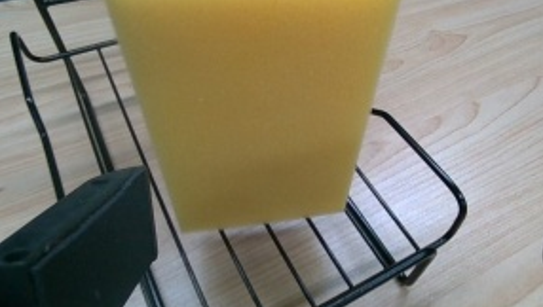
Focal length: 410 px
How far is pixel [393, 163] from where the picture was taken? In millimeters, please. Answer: 239 mm
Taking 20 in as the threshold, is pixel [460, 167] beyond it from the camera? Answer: no
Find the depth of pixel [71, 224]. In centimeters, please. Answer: 7.0 cm
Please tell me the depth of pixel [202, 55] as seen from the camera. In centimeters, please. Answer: 10.8 cm
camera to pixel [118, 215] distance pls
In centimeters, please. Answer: 8.0 cm
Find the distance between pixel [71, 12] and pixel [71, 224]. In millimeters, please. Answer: 299 mm
